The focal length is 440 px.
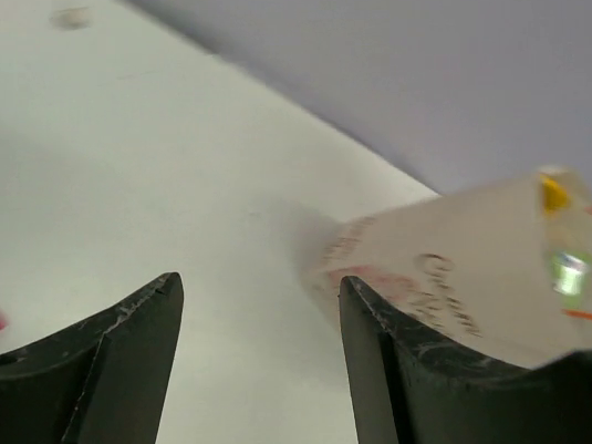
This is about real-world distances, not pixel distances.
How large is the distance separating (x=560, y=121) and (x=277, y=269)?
0.413 meters

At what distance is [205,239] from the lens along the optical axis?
0.458 meters

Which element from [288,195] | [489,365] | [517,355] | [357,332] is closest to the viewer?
[489,365]

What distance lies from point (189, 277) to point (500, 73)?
41.4 centimetres

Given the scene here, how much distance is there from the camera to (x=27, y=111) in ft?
1.236

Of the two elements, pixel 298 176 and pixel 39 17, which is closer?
pixel 39 17

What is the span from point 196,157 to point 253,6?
16.7 cm

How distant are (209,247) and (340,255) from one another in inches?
5.46

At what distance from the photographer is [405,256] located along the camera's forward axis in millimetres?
379

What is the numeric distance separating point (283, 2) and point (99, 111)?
0.701 feet

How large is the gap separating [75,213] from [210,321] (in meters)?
0.167

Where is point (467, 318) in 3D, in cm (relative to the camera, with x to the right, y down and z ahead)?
(14.7, 8.3, 37.5)

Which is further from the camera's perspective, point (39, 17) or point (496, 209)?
point (39, 17)

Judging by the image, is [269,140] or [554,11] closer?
[554,11]

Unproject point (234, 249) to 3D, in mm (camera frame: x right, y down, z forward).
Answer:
(-69, 31, 478)

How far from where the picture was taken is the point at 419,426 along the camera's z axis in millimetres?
66

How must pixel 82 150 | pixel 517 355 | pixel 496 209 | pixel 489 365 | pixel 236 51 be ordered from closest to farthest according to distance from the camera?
pixel 489 365
pixel 496 209
pixel 517 355
pixel 82 150
pixel 236 51

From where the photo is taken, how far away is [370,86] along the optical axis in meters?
0.545

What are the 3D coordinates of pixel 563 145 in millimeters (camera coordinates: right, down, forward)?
(373, -106, 623)

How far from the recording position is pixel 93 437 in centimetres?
7.6

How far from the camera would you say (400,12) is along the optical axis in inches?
17.44

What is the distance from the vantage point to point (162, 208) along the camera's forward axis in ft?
1.430

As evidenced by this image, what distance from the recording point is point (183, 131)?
1.557 ft
